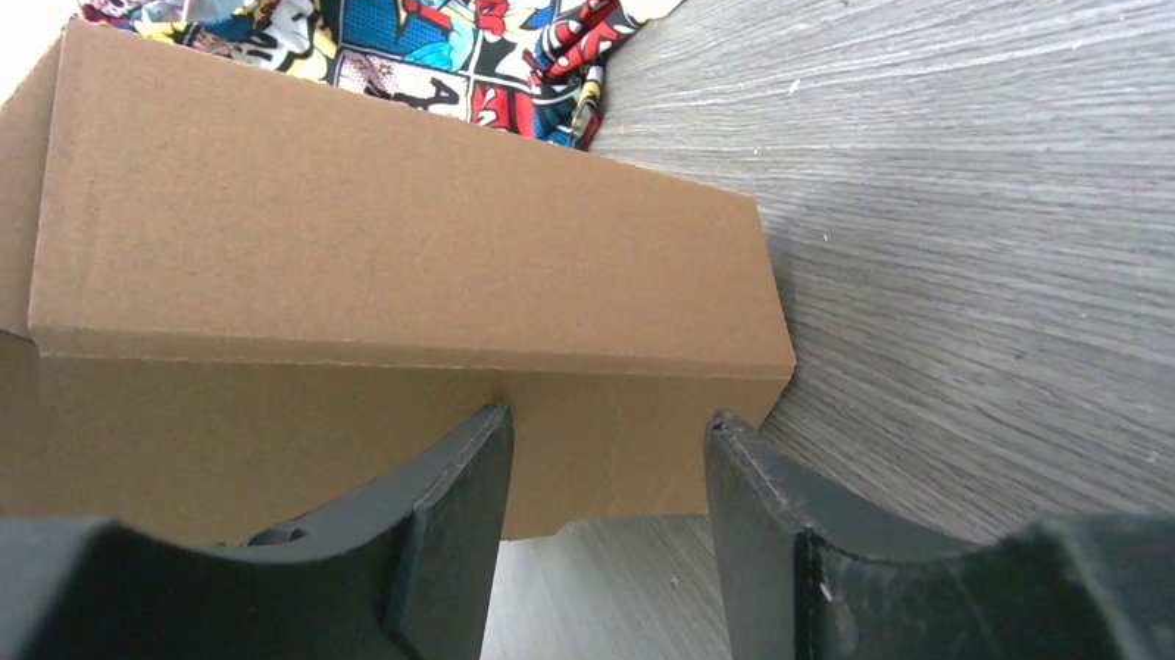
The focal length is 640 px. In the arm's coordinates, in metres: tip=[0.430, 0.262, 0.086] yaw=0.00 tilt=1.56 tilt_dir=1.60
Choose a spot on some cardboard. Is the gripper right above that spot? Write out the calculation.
Cardboard: pixel (305, 275)
Spot straight below the gripper: (602, 420)
Error right in the image ~ 0.003 m
Error up in the image ~ 0.011 m
Image right, in the arm's axes = (cos(yaw), sin(yaw)) = (cos(0.00), sin(0.00)) = (1.000, 0.000)
Image up, in the arm's axes = (-sin(yaw), cos(yaw)) = (0.000, 1.000)
Move = error right * image right + error up * image up = 0.003 * (1.000, 0.000) + 0.011 * (0.000, 1.000) = (0.003, 0.011) m
Target = tip + move = (0.430, 0.262) + (0.003, 0.011) = (0.433, 0.273) m
Distance to move = sqrt(0.003**2 + 0.011**2) = 0.011 m
Lined up (within 0.02 m)? 0.011 < 0.02, so yes
